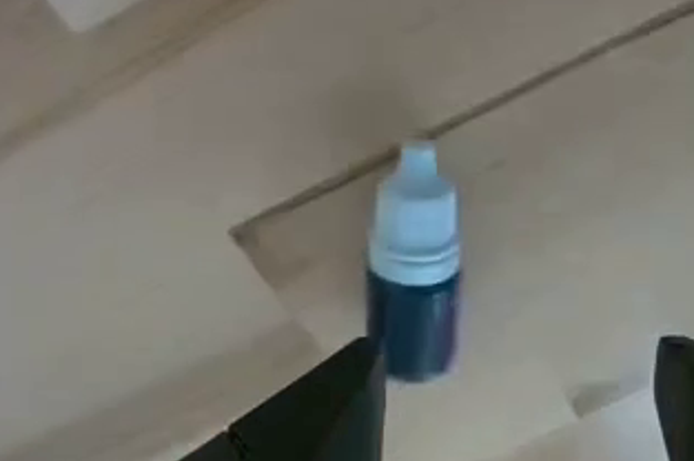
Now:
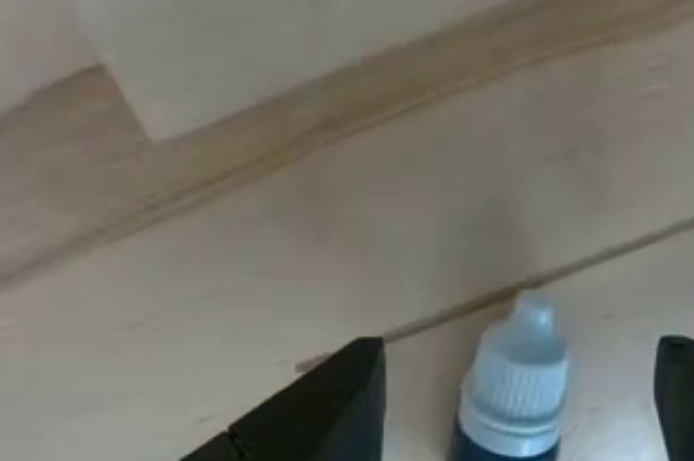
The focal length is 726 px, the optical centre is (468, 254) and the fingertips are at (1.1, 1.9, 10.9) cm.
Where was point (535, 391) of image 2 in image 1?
[430, 223]
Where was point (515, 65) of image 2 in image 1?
out of view
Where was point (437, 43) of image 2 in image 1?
out of view
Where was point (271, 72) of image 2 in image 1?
out of view
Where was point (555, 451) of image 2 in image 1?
[459, 277]
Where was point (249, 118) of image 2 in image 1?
[153, 4]
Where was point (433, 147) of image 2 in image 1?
[311, 21]
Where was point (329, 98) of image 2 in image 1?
out of view
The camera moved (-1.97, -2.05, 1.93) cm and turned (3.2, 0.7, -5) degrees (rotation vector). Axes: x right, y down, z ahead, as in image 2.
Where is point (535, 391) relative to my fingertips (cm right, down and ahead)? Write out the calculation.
Match in image 1: (430, 223)
Lens distortion: small
Without the rotation = (430, 223) rotated by (-3.2, -0.7, 5) degrees = (422, 260)
Shift in y = 260 - 391 = -131 px
Pixels from centre = 260 - 254 = 6 px
Depth = (focal length * move down - pixels from centre * move ahead) / shift = (726 * (-2.05) - 6 * 1.93) / (-131) = (-1488.3 - 11.58) / (-131) = -1499.88 / (-131) = 11.4 cm
Right of the camera = (x - centre x) * depth / focal length = (535 - 468) * 11.4 / 726 = 1.1 cm
Down from the camera = (y - centre y) * depth / focal length = (391 - 254) * 11.4 / 726 = 2.2 cm
From the fingertips = (right, down, depth) - fingertips = (1.1, 2.2, 11.4) - (1.1, 1.9, 10.9) = (0.0, 0.3, 0.5) cm
Between the fingers? yes
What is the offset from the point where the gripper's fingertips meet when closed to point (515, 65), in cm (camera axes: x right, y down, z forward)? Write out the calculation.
Match in image 1: out of view, so can't triangulate
Depth by eye ≈ 10.4 cm
Right of the camera = (x - centre x) * depth / focal length = (515 - 468) * 10.4 / 726 = 0.7 cm
Down from the camera = (y - centre y) * depth / focal length = (65 - 254) * 10.4 / 726 = -2.7 cm
From the fingertips = (right, down, depth) - fingertips = (0.7, -2.7, 10.4) - (1.1, 1.9, 10.9) = (-0.4, -4.6, -0.5) cm
Between the fingers? no
